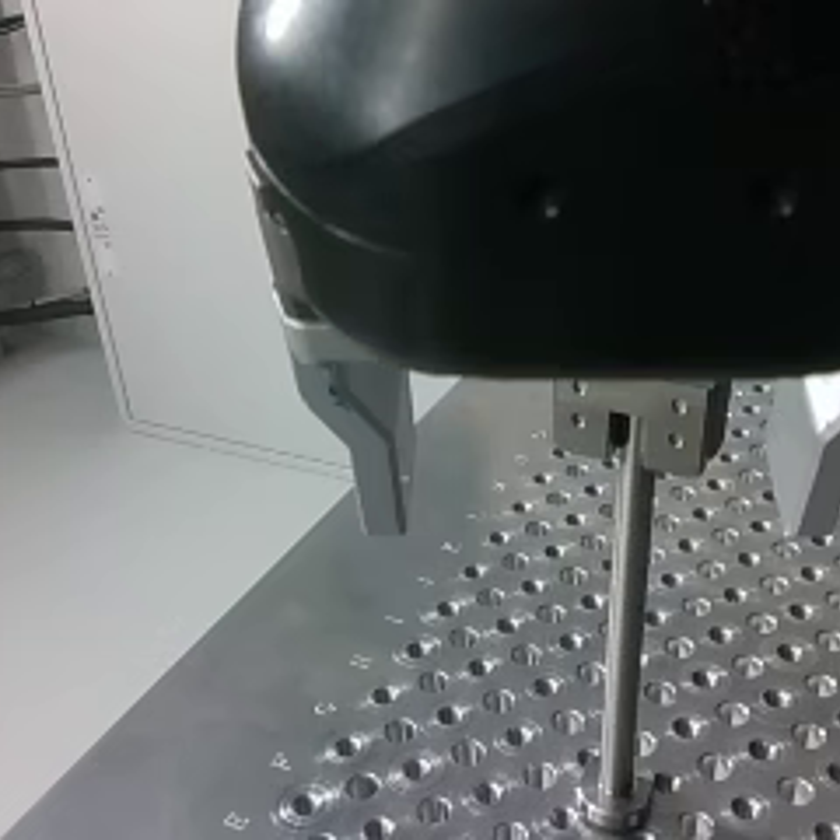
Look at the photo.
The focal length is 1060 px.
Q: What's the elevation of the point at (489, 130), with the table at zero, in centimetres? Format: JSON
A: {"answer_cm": 19.2}
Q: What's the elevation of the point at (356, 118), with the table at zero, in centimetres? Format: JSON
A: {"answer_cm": 19.2}
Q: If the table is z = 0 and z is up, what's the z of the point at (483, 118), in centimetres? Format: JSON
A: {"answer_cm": 19.3}
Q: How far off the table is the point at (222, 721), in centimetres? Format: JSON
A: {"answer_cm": 0.0}
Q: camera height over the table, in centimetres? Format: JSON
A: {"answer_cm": 21.2}
